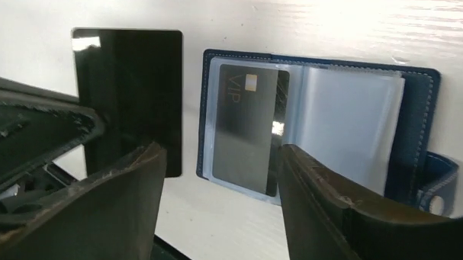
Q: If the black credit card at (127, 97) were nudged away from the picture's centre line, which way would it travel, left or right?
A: Left.
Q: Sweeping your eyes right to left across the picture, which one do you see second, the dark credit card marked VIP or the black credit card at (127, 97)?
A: The black credit card.
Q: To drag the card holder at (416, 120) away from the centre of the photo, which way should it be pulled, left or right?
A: Right.
